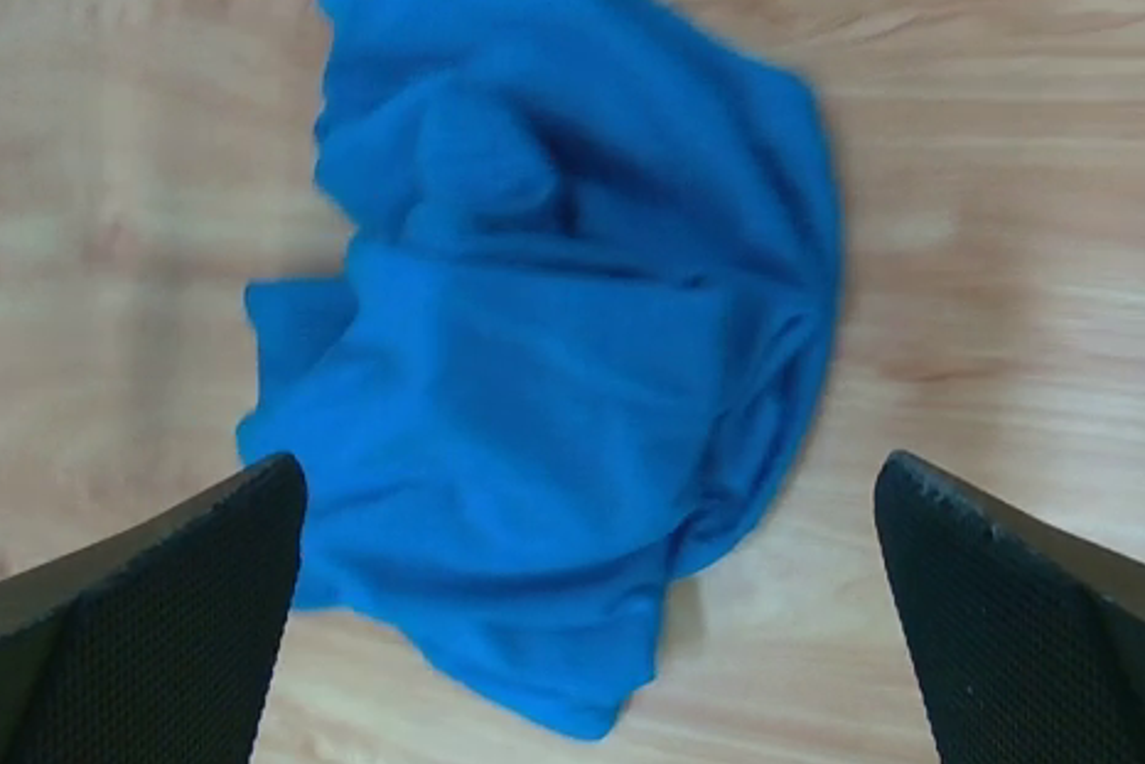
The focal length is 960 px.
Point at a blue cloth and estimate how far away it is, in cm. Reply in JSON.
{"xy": [541, 404], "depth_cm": 26.4}
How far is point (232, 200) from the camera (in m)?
0.39
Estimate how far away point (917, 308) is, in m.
0.29
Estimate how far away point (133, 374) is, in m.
0.41
